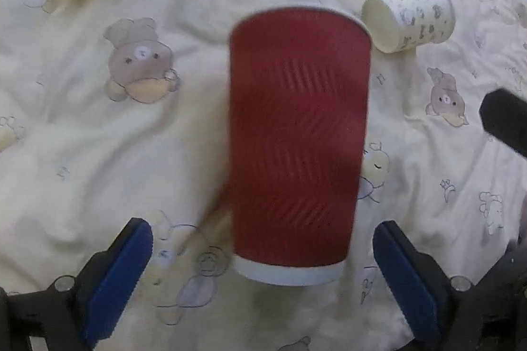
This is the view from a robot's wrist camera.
Q1. If depth is the z coordinate along the optical axis, pointing away from the lens, is the depth of the white patterned cup at pixel (414, 14) higher than that of the red ribbed paper cup at pixel (300, 64)?
A1. yes

Q2. If this photo is mirrored horizontally, which side of the red ribbed paper cup at pixel (300, 64) will the white patterned cup at pixel (414, 14) be on, left or right?
A2. left

Q3. In a list sorted by increasing x-coordinate, would an object exactly at the image centre come after or before the white patterned cup at pixel (414, 14)?
A3. before

